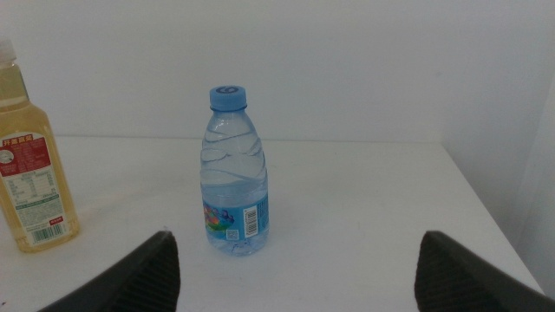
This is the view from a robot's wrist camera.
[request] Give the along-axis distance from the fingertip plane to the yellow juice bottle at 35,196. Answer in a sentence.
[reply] The forward offset of the yellow juice bottle at 35,196 from the gripper's fingertips along the gripper's axis is 24 centimeters.
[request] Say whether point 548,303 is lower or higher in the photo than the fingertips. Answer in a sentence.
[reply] Point 548,303 is lower in the photo.
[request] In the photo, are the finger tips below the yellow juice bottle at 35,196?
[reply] Yes.
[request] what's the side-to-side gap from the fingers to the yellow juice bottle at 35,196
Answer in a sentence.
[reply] The lateral move that lines the hand up with the yellow juice bottle at 35,196 is 24 centimeters to the left.
